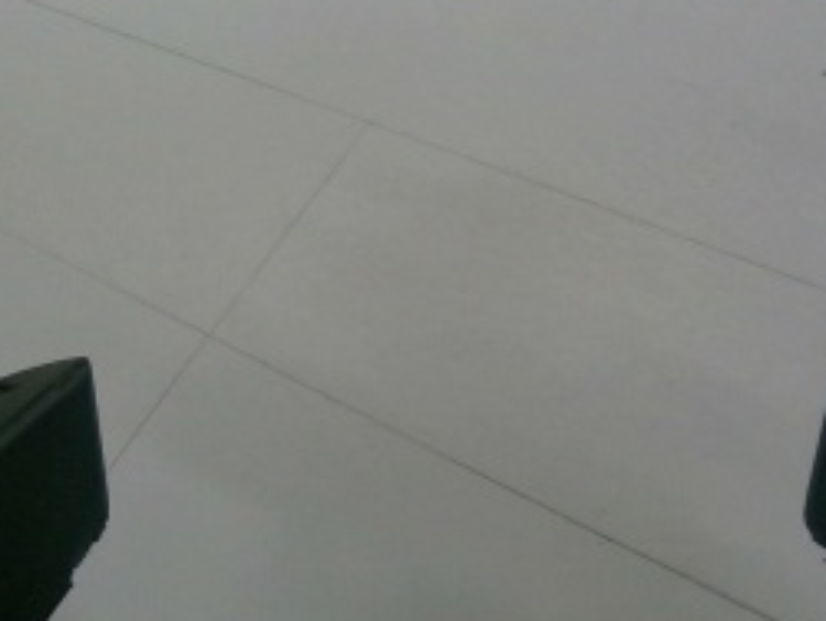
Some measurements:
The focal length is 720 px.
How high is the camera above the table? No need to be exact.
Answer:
182 millimetres
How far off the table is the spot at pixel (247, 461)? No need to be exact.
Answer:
0 millimetres
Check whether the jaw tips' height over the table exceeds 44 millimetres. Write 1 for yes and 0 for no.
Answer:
1
